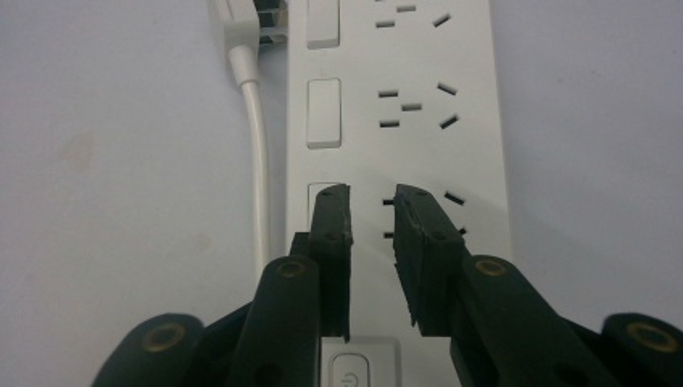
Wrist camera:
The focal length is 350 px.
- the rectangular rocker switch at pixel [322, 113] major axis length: 0.03m
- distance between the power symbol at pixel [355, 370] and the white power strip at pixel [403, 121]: 0.10m
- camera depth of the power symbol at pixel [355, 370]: 0.13m
